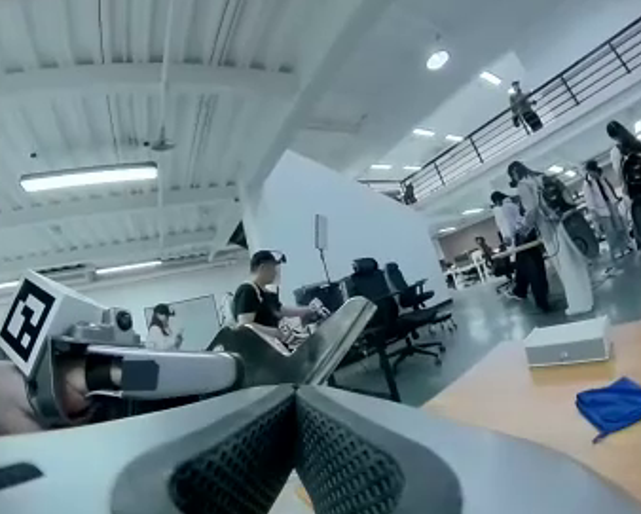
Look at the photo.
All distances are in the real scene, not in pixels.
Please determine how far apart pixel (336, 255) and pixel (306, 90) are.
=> 2.15 m
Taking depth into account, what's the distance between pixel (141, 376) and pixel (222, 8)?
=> 2.05 m
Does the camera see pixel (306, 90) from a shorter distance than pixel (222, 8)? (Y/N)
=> N
